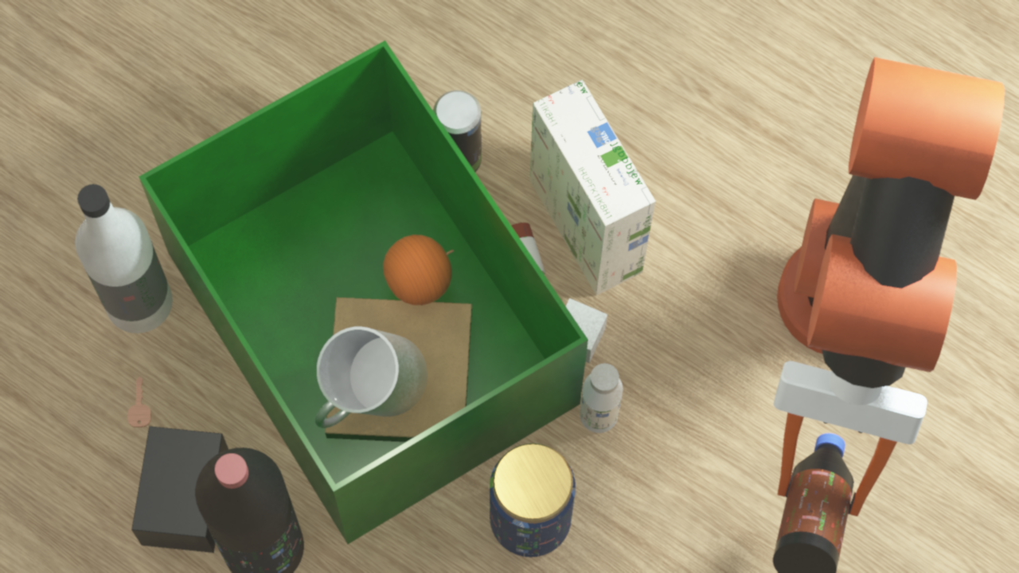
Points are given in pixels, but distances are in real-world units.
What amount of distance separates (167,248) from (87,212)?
278 millimetres

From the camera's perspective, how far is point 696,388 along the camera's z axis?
2397 mm

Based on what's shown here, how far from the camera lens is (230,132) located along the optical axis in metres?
2.265

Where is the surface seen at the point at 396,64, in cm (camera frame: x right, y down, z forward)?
(-12.0, -23.7, 229.1)

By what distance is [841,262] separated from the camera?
1.910 metres

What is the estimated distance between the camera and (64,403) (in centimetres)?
238.6

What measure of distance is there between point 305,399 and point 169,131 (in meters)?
0.367

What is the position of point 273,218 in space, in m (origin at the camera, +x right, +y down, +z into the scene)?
(-0.270, -0.078, 2.462)

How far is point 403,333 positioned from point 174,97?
408mm

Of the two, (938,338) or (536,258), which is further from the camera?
(536,258)

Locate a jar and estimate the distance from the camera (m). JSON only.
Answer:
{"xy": [531, 500], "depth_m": 2.193}

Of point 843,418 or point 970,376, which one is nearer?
point 843,418

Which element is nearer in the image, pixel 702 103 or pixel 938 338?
pixel 938 338

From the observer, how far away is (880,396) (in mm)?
2023

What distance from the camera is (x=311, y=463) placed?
7.179 ft

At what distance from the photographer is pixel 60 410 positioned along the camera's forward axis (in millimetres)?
2383

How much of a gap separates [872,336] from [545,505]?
0.439 m

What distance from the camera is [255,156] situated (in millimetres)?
2350
